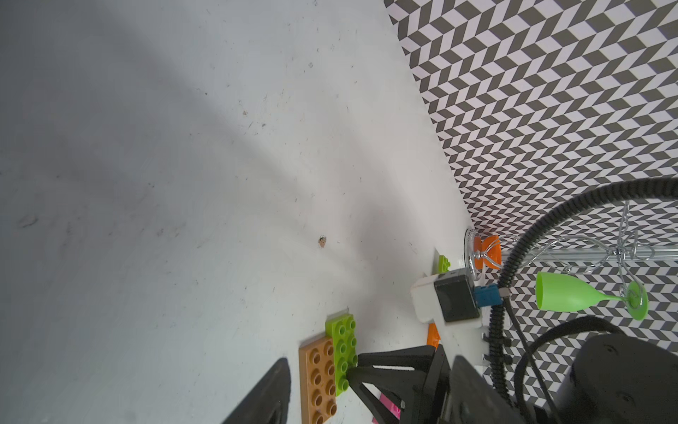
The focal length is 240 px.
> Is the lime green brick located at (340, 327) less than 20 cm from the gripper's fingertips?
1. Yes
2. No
1.
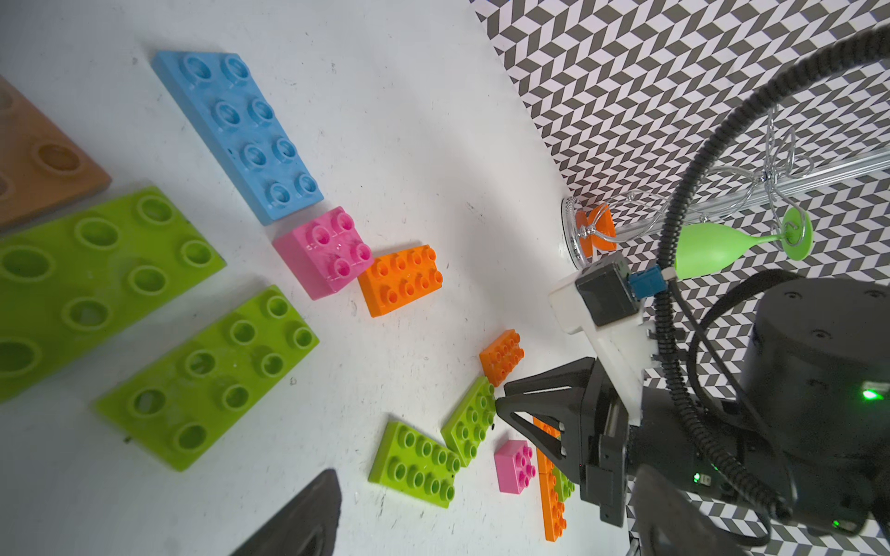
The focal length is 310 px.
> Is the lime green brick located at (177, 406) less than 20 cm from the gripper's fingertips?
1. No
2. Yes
2.
